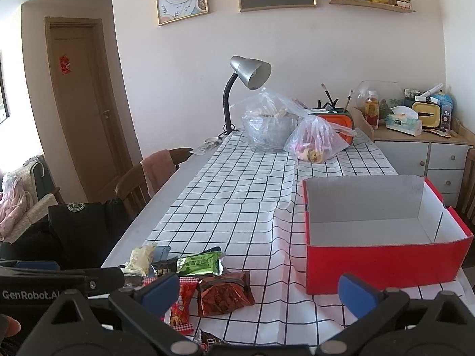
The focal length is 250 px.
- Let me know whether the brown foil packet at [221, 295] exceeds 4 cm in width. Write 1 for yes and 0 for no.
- 1
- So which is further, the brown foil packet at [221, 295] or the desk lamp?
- the desk lamp
